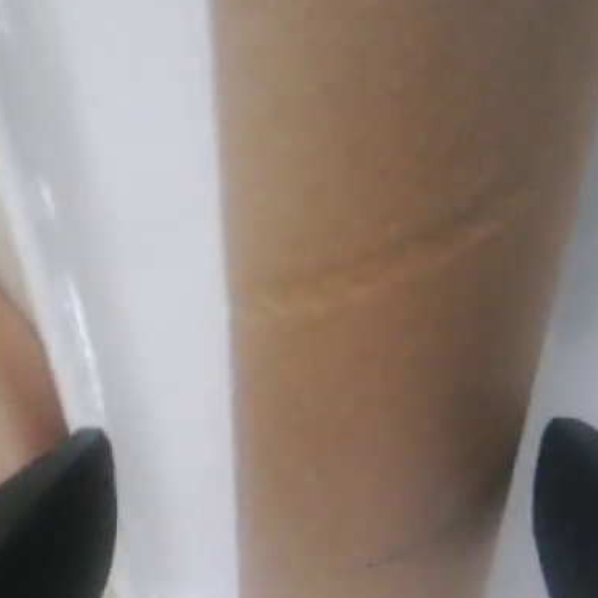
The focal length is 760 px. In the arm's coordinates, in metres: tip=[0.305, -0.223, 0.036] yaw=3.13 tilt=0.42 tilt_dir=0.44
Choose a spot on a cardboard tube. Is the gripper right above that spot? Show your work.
Cardboard tube: pixel (410, 109)
Where the gripper would land: (336, 513)
Offset right in the image ~ 0.008 m
Offset up in the image ~ 0.065 m
Image right, in the arm's axes = (cos(yaw), sin(yaw)) = (cos(3.13), sin(3.13)) = (-1.000, 0.012)
Image up, in the arm's axes = (-sin(yaw), cos(yaw)) = (-0.012, -1.000)
Move = offset right * image right + offset up * image up = 0.008 * (-1.000, 0.012) + 0.065 * (-0.012, -1.000) = (-0.009, -0.065) m
Goal = tip + move = (0.305, -0.223) + (-0.009, -0.065) = (0.296, -0.288) m
Distance to move = sqrt((-0.009)**2 + (-0.065)**2) = 0.066 m
Lined up (within 0.02 m)? 0.066 >= 0.02, so no
